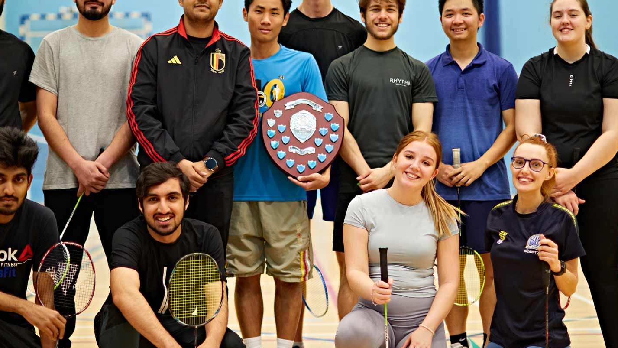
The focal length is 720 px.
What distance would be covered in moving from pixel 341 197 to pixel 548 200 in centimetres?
120

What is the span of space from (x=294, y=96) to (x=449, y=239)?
128cm

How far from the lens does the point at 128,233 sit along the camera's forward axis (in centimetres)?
335

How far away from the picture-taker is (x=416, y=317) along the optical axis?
136 inches

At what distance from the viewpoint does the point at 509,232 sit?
3.56 metres

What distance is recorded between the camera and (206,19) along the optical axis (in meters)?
3.98

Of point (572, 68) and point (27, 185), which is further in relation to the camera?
point (572, 68)

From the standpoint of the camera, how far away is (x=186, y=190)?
3.45 meters

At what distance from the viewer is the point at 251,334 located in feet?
13.9

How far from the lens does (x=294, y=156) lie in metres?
4.15

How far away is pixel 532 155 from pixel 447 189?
90cm

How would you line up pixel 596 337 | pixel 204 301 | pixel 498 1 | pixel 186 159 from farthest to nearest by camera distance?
pixel 498 1 > pixel 596 337 > pixel 186 159 > pixel 204 301

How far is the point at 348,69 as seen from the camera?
4380 millimetres

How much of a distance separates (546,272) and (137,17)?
1258 centimetres

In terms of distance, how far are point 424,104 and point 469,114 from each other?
0.29 m

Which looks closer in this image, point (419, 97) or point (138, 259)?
point (138, 259)

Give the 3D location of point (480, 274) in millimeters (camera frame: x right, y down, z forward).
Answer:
(878, 516, 3753)

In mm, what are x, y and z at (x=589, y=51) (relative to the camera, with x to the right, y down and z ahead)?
(1588, -694, 4175)

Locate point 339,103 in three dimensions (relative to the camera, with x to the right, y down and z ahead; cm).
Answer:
(18, -42, 434)

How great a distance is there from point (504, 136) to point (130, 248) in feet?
7.68

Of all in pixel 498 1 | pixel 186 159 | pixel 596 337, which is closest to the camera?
pixel 186 159

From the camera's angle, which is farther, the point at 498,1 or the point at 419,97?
the point at 498,1

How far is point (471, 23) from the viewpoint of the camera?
4429mm
